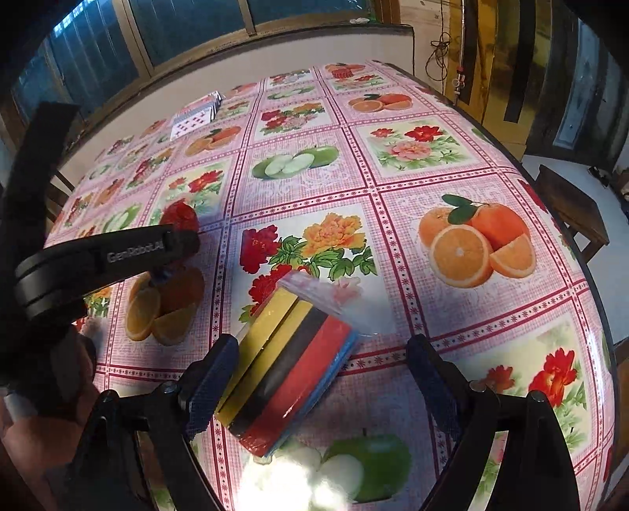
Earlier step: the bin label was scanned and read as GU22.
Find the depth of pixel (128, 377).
12.7 cm.
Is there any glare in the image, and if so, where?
Yes, near the bottom, on the tablecloth
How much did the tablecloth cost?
Can't tell from the photo
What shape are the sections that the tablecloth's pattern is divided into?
The pattern is divided into four-sided, roughly square sections.
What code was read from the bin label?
The bin label was read as GU22.
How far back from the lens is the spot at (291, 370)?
10.5 cm.
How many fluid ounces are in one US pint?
16 US fluid ounces
